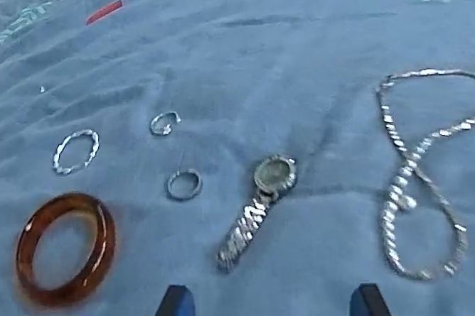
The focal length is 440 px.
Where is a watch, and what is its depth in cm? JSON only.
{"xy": [259, 211], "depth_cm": 23.4}
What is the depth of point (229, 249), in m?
0.22
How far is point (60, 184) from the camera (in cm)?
28.5
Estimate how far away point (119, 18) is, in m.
0.41
